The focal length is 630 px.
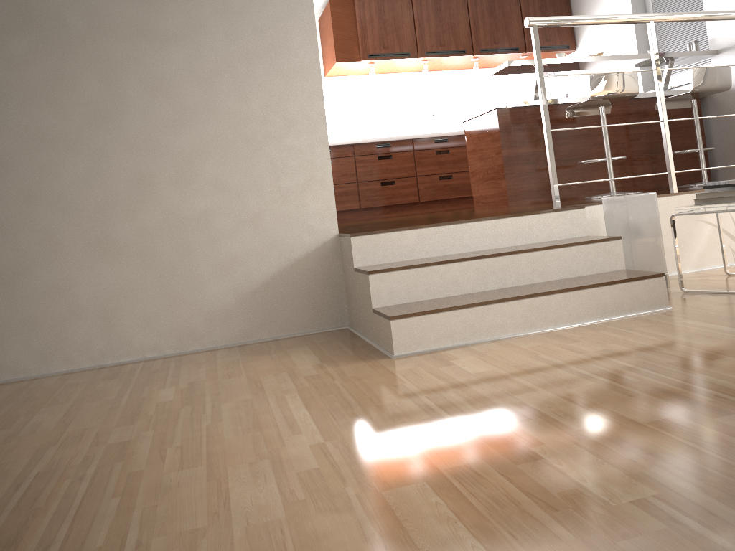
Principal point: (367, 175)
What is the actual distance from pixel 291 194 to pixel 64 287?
107 cm

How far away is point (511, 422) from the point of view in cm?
151

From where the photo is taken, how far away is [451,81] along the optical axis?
7.19 m

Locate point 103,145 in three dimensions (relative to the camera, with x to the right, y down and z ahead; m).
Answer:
(-1.19, -0.13, 2.82)

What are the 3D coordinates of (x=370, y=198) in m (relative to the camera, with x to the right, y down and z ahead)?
(0.02, 0.23, 6.18)

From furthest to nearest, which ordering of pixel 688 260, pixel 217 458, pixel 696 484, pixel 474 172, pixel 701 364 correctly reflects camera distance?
pixel 474 172 > pixel 688 260 > pixel 701 364 > pixel 217 458 > pixel 696 484

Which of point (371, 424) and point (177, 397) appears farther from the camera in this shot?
point (177, 397)

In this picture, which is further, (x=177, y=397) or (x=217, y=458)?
(x=177, y=397)

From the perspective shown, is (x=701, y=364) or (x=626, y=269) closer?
(x=701, y=364)

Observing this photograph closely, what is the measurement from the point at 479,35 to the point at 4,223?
508 centimetres

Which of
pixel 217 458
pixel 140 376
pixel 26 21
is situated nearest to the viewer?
pixel 217 458

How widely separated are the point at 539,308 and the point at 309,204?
1.17 m

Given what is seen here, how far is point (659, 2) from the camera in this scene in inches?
230

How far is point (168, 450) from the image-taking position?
1594mm

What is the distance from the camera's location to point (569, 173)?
4842 millimetres

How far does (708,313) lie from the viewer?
8.02 feet

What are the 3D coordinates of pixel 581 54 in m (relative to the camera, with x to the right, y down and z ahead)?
(2.33, -1.31, 6.85)

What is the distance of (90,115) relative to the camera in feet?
9.23

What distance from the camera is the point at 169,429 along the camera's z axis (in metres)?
1.76

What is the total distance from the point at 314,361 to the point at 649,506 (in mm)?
1506

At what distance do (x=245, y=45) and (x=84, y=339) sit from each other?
4.96 ft

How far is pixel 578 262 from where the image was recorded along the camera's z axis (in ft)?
9.20

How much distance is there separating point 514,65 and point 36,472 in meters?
3.91
